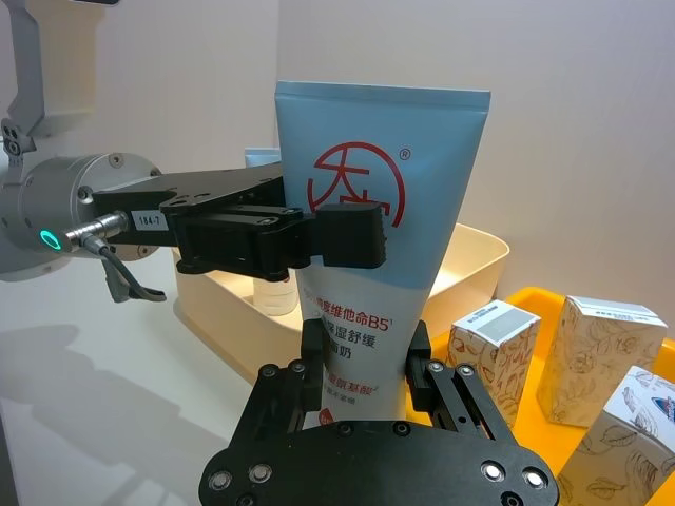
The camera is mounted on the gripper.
the tube near (430, 190) camera distance: 0.142 m
point (437, 76) observed depth: 0.538 m
sensor-to-point (123, 428) distance: 0.298 m
